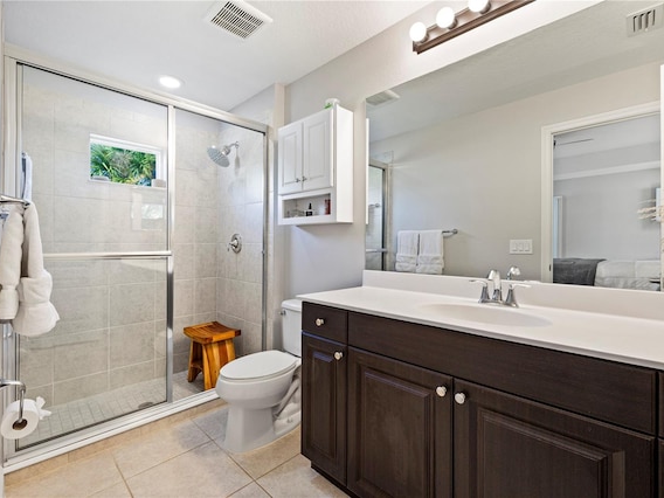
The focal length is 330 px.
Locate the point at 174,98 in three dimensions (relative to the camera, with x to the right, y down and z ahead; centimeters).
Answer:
(-104, -99, 218)

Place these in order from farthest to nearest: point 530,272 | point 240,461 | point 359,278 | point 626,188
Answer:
point 359,278
point 240,461
point 530,272
point 626,188

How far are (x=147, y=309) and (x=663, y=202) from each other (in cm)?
278

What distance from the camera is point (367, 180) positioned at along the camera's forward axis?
2.06m

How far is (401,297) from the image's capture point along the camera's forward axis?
1.64 meters

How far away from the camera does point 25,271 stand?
3.32ft

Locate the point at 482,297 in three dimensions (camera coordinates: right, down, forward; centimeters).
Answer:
(67, 22, 148)

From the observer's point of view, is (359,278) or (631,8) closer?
(631,8)

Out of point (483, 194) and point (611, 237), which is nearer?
point (611, 237)

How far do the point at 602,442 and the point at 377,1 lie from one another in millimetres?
2056

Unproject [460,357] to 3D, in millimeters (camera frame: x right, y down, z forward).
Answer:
(412, 348, 1071)

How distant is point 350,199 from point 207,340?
5.00ft

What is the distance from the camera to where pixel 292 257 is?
8.52ft

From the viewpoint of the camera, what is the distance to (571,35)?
4.44 feet

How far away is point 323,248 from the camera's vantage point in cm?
234

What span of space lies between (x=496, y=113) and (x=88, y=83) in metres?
2.20

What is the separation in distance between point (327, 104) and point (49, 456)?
8.00 ft

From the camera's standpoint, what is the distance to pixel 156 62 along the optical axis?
2.28 m

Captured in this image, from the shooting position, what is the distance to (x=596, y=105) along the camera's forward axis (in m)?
1.29

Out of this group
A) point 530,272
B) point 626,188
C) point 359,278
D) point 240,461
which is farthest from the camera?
point 359,278

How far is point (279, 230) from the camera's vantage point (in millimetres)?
2646

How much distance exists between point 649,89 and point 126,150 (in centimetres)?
278

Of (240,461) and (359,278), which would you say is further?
(359,278)
